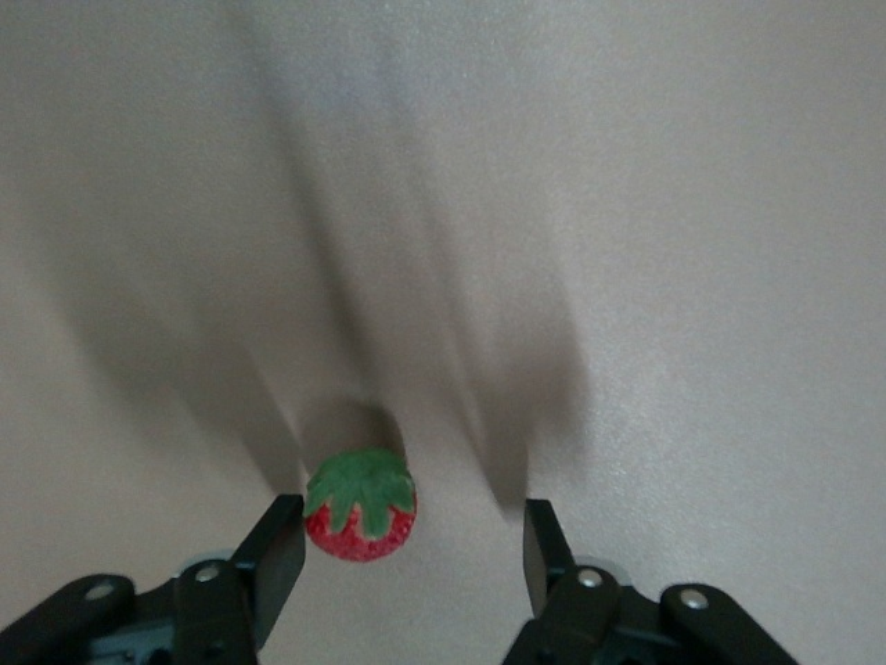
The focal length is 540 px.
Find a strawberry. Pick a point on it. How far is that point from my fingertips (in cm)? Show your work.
Where the fingertips would meet: at (413, 541), depth ~ 16.4 cm
Strawberry: at (362, 491), depth ~ 13.7 cm
Ahead = object depth - fingertip depth = 13.7 - 16.4 = -2.7 cm
Right of the fingertips ~ -1.1 cm
Down from the fingertips ~ -2.3 cm
Straight-line distance = sqrt(ahead**2 + right**2 + down**2) = sqrt((-2.7)**2 + (-1.1)**2 + (-2.3)**2) = 3.7 cm
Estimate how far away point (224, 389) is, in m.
0.15
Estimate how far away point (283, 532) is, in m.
0.14
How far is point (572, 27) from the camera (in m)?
0.13
